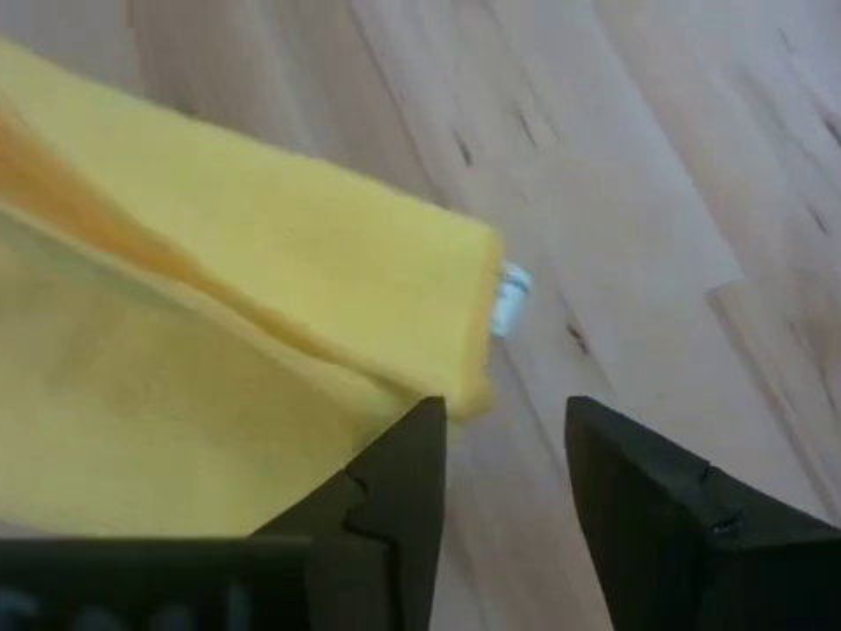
fingertips to the white care tag, forward component along the gripper's axis only (cm)?
7.9
How much should the claw move across and up or down to aim at the yellow towel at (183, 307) (cm)? Positive means right and up.
(-8.2, 0.6)
What forward advance puts the fingertips level with the yellow towel (cm)?
4.5
How far do I need to slide sideways to line up with the white care tag (cm)? Positive means right.
0.9
